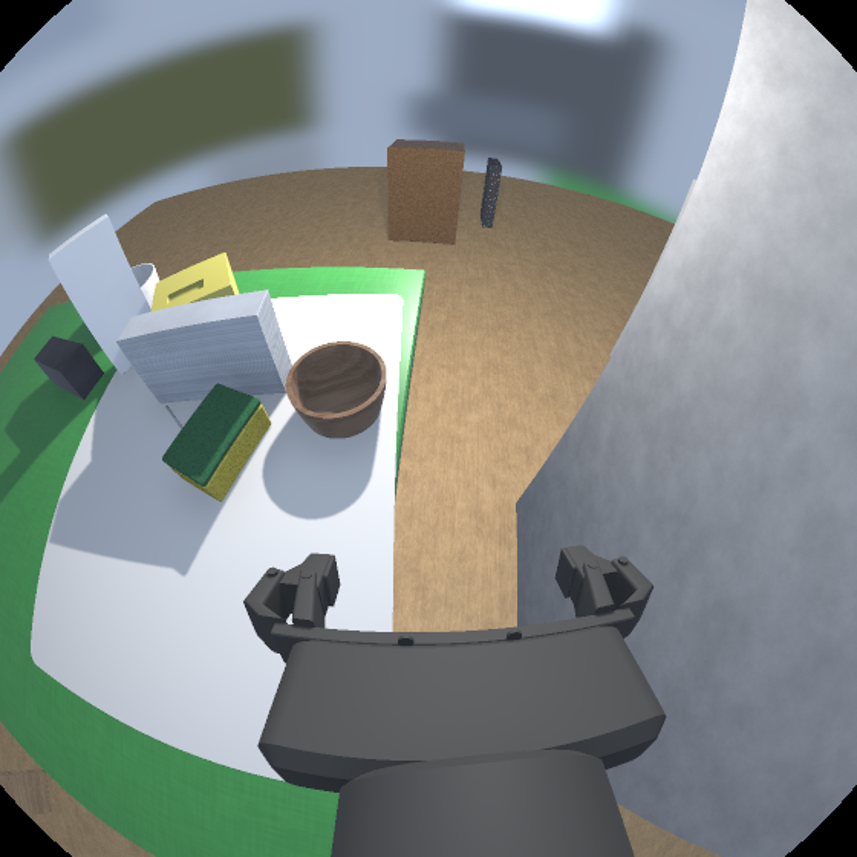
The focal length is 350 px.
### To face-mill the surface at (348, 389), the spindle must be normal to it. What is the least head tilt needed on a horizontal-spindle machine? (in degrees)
90 deg

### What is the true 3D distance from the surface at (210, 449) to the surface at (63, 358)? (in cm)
32.5 cm

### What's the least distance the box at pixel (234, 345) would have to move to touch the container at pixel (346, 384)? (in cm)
1.7 cm

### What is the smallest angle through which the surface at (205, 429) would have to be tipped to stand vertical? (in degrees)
90 deg

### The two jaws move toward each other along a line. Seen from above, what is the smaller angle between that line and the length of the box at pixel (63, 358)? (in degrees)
16 deg

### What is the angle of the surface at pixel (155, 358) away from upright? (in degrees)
0 deg

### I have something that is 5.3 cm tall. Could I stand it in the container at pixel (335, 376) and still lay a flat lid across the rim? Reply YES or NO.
NO

